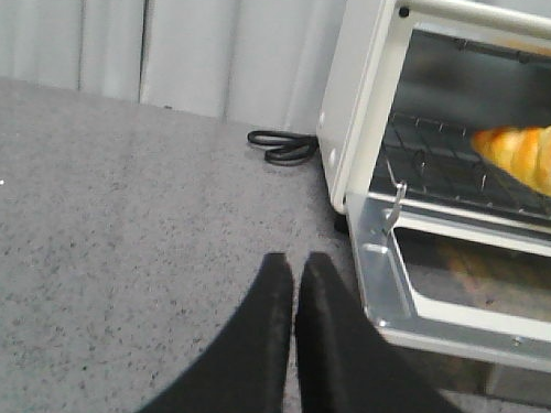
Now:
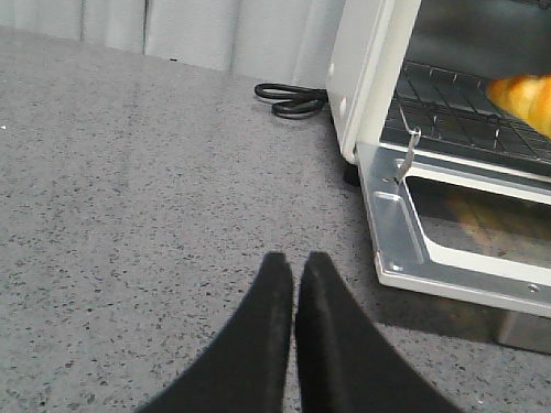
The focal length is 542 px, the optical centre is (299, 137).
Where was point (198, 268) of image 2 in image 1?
[191, 323]
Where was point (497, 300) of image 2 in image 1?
[481, 353]
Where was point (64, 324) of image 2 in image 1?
[60, 383]
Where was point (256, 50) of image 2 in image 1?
[249, 98]
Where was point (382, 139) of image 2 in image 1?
[371, 188]
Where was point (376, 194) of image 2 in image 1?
[364, 247]
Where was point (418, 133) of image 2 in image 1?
[404, 187]
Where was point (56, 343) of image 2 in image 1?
[52, 402]
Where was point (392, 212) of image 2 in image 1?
[380, 265]
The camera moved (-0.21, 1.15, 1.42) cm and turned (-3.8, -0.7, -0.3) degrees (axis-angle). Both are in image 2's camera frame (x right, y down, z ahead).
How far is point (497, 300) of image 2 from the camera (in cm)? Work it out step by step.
In image 1: (481, 353)
Lens distortion: small
Corrected for the turn = (481, 353) rotated by (3.8, 0.7, 0.3) degrees = (483, 314)
Disparity in x = 483 - 497 = -14 px
Pixels from centre = 483 - 299 = 184 px
Depth = (focal length * move right - pixels from centre * move ahead) / disparity = (542 * (-0.21) - 184 * 1.42) / (-14) = (-113.82 - 261.28) / (-14) = -375.1 / (-14) = 26.8 cm
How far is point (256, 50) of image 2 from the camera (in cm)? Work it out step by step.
In image 1: (249, 98)
Lens distortion: small
Corrected for the turn = (249, 98) rotated by (3.8, 0.7, 0.3) degrees = (256, 61)
Disparity in y = 61 - 50 = 11 px
Pixels from centre = 61 - 137 = -76 px
Depth = (focal length * move down - pixels from centre * move ahead) / disparity = (542 * 1.15 - (-76) * 1.42) / 11 = (623.3 - (-107.92)) / 11 = 731.22 / 11 = 66.5 cm
